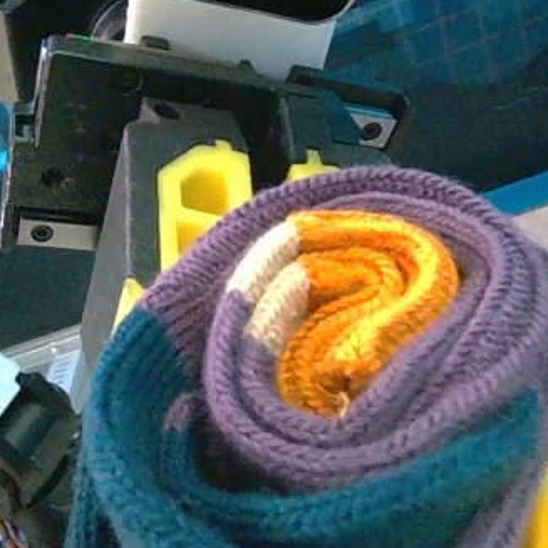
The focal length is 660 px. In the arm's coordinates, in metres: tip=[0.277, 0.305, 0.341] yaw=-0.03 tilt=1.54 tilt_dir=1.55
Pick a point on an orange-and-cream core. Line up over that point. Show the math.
Orange-and-cream core: at (359, 307)
Going straight down, the gripper lands at: (228, 481)
Gap right in the picture ≈ 0.026 m
Gap up in the picture ≈ -0.003 m
Picture right, in the arm's axes = (cos(yaw), sin(yaw)) = (cos(-0.03), sin(-0.03)) = (1.000, -0.030)
Picture up, in the arm's axes = (-sin(yaw), cos(yaw)) = (0.030, 1.000)
Move = gap right × picture right + gap up × picture up = 0.026 × (1.000, -0.030) + (-0.003) × (0.030, 1.000) = (0.026, -0.004) m
Goal = tip + move = (0.277, 0.305) + (0.026, -0.004) = (0.303, 0.301) m
Length of the move = √(0.026² + (-0.004)²) = 0.026 m
Lined up already (within 0.02 m)? 0.026 ≥ 0.02, so no
